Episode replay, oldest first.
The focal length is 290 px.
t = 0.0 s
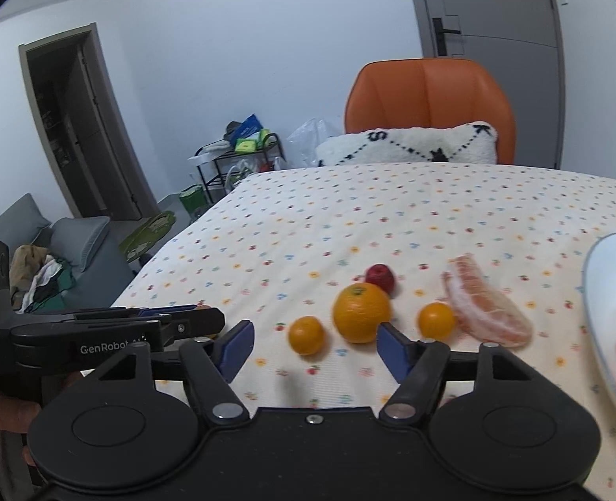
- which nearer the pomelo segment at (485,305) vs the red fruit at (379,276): the pomelo segment
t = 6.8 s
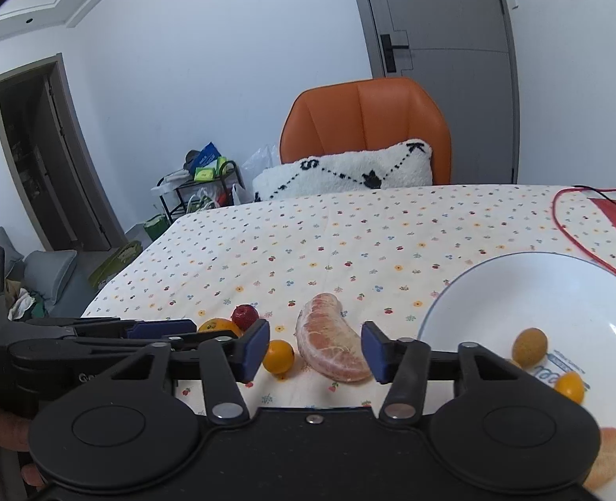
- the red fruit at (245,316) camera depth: 244mm
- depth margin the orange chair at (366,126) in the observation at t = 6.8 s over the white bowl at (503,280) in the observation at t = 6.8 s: 621mm
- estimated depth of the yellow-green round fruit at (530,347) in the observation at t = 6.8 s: 138mm
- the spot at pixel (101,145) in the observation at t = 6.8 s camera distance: 2129mm
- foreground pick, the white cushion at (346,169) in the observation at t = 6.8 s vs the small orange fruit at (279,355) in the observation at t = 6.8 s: the small orange fruit
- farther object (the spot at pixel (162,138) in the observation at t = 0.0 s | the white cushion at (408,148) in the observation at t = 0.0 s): the spot at pixel (162,138) in the observation at t = 0.0 s
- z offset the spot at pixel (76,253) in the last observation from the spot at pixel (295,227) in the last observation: 842mm
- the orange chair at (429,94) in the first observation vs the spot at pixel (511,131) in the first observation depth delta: 121mm
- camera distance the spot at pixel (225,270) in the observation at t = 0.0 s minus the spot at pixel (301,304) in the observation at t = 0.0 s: 61mm
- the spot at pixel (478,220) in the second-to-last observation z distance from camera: 266mm
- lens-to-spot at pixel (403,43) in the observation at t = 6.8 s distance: 1296mm
